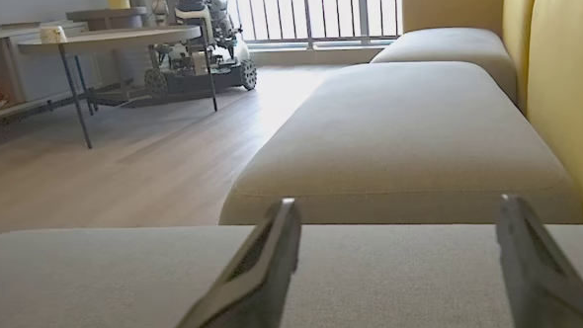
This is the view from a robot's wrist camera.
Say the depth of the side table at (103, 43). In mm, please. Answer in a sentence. The camera sees the side table at (103, 43) at a depth of 2266 millimeters.
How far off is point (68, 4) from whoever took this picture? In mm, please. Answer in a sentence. Seen from the camera, point (68, 4) lies at a depth of 3372 millimeters.
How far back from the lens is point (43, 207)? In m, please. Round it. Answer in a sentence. Point (43, 207) is at a depth of 1.77 meters.
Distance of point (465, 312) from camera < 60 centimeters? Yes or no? Yes.
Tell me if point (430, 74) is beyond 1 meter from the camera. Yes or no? Yes.
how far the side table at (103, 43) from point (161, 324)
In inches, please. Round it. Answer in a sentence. From the side table at (103, 43) to point (161, 324) it is 82 inches.
